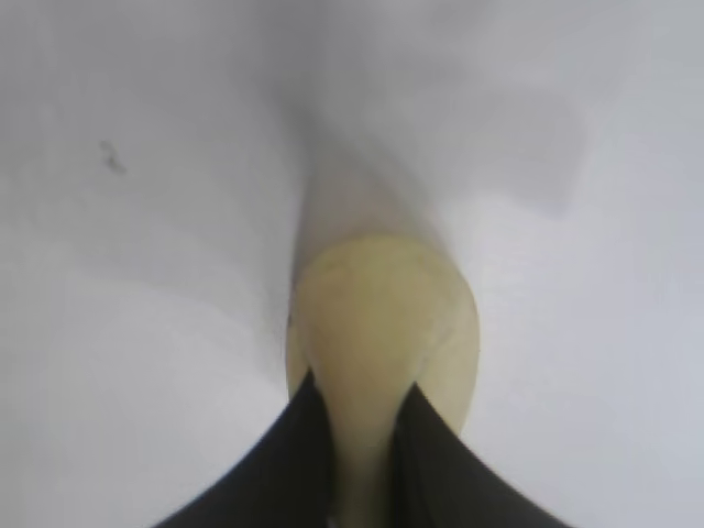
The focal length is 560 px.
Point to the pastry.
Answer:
[385, 329]

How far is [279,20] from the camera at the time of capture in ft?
0.357

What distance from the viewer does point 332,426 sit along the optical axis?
93 mm

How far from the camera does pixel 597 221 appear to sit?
0.131 meters

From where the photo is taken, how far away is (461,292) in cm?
13.9

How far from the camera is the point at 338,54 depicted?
0.367 feet

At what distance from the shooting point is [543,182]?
4.95 inches

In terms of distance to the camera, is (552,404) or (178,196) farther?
(552,404)

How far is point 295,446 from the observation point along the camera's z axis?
84 millimetres

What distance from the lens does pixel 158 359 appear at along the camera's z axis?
0.146 metres

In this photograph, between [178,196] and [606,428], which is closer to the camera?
[178,196]

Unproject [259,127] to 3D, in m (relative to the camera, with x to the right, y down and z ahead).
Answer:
(-0.021, -0.026, 0.118)

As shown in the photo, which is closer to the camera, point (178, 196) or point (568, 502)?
point (178, 196)

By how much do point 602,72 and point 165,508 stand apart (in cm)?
16.5

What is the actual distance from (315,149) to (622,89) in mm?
63

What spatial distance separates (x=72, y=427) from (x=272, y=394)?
0.185 feet

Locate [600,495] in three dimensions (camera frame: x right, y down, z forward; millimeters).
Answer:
(70, 71, 169)

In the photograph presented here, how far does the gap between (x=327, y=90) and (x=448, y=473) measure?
0.247 ft
